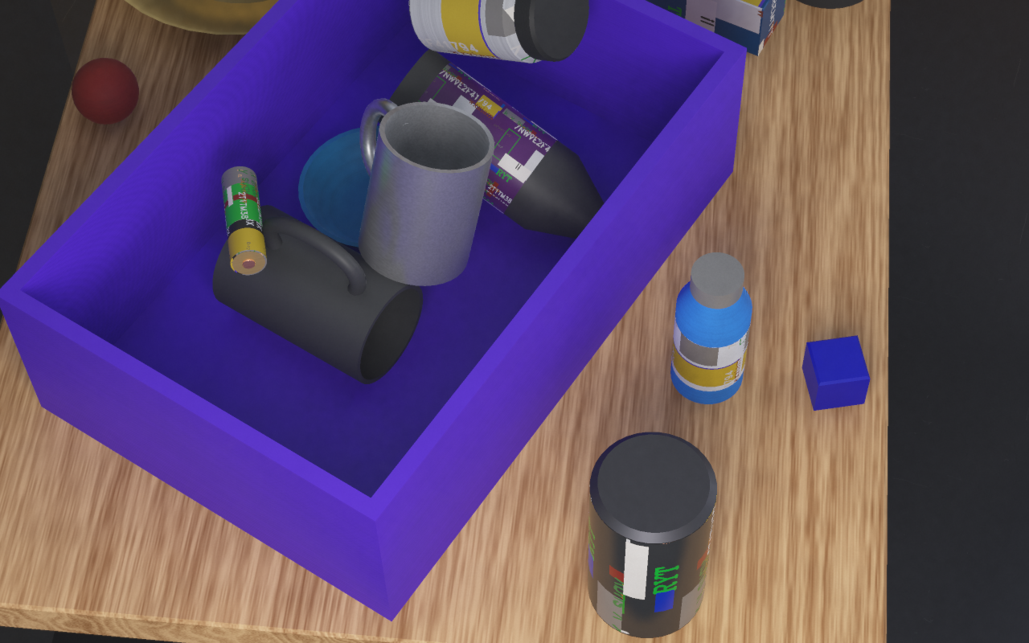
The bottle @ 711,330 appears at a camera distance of 1.15 m.
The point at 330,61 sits 1.31 m from the camera.
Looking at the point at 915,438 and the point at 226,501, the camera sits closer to the point at 226,501.
